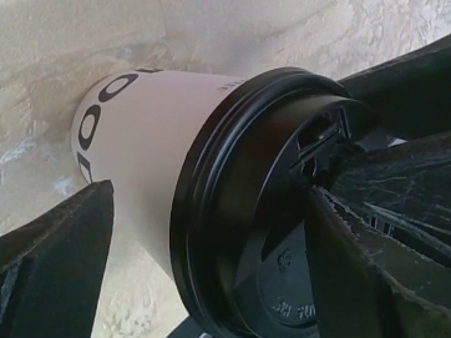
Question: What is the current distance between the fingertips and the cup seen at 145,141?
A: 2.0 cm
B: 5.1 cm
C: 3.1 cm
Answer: C

